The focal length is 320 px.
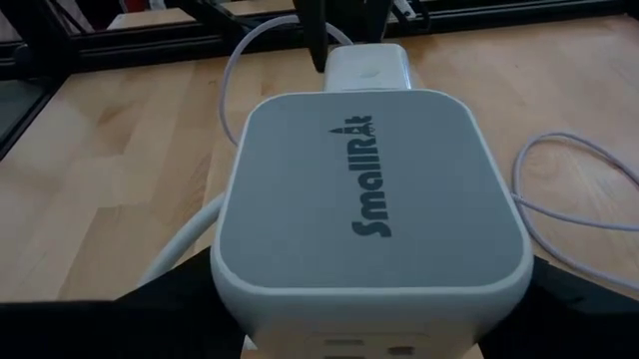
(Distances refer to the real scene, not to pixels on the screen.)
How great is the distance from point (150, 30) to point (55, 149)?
0.657ft

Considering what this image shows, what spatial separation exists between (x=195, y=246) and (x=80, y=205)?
11.6 cm

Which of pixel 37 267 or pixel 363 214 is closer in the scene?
pixel 363 214

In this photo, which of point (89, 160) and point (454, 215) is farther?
point (89, 160)

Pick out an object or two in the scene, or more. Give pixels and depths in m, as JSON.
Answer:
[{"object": "white power tower", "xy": [360, 189], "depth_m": 0.068}]

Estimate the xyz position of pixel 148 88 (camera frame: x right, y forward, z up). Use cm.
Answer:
(-20.0, 36.8, 10.6)

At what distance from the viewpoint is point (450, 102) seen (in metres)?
0.084

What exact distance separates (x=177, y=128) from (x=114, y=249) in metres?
0.133

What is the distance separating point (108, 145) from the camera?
307 millimetres

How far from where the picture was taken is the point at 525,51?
36.6cm

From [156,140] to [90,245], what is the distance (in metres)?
0.114

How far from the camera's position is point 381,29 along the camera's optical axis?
12.7cm

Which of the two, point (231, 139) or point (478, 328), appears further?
point (231, 139)

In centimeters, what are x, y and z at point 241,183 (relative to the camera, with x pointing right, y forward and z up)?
(-1.8, 7.1, -0.1)

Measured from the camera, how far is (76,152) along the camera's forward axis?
304 mm

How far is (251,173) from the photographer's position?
7.3cm

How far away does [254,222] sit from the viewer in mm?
65

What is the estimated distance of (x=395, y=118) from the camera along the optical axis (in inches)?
3.18
